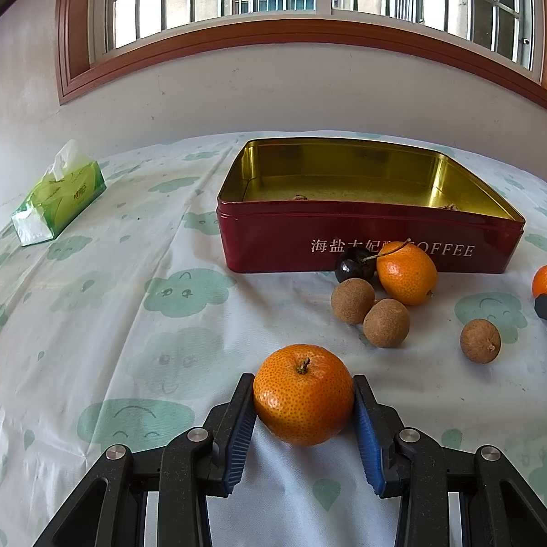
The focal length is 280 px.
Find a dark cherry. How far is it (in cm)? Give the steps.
Pixel: (350, 266)
Endpoints: (336, 265), (375, 263)
Size in pixels = √((375 - 336)² + (265 - 263)²) = 39 px
True size ≈ 2.3 cm
Distance from the camera = focal length × true size / size in pixels = 280 × 2.3 / 39 = 16.5 cm
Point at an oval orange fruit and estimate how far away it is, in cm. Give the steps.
Pixel: (301, 385)
Endpoints: (254, 394), (353, 394)
Size in pixels = 353 - 254 = 99 px
True size ≈ 3.7 cm
Distance from the camera = focal length × true size / size in pixels = 280 × 3.7 / 99 = 10.5 cm
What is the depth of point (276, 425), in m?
0.096
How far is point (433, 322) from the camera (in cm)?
15.8
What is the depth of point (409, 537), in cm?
4.1
